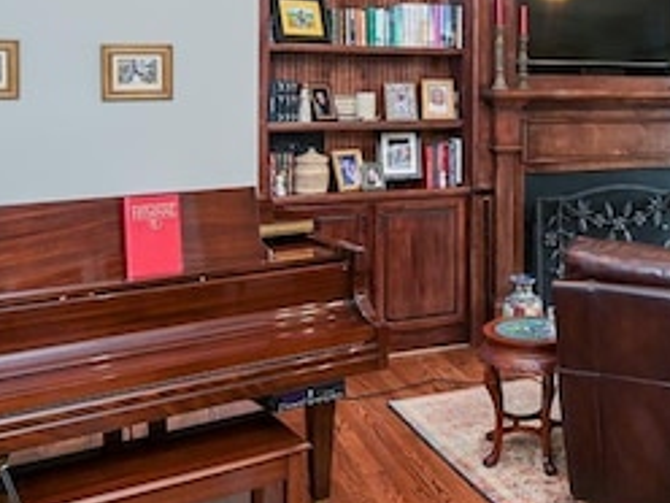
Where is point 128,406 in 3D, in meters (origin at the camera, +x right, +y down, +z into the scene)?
(-0.52, 0.40, 2.55)

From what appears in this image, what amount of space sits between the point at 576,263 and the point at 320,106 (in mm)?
2500

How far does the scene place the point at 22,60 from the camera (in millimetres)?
4370

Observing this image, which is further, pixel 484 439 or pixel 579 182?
pixel 579 182

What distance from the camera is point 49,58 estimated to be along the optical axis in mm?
4404

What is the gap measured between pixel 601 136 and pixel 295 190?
1.90 metres

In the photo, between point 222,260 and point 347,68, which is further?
point 347,68

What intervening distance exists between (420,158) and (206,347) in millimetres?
2702

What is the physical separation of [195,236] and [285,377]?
492 mm

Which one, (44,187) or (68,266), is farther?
(44,187)

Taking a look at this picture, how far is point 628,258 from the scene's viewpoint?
2.63 metres

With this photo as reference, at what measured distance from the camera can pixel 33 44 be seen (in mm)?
4373

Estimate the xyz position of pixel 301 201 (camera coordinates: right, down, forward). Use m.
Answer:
(-0.16, -0.28, 4.81)

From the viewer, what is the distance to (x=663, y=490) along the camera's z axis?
270cm

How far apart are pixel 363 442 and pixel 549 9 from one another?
285 cm

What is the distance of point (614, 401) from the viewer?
2.71 metres

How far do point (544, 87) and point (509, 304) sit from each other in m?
2.00

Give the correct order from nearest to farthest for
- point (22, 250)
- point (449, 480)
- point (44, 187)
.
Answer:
point (22, 250) → point (449, 480) → point (44, 187)

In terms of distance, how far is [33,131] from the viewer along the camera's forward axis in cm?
443

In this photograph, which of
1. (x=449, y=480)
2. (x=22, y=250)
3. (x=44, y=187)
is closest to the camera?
(x=22, y=250)

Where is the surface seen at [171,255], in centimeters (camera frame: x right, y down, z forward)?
(-45, 0, 270)

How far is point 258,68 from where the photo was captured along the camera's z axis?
4684 millimetres

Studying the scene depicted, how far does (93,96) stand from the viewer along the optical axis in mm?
4481
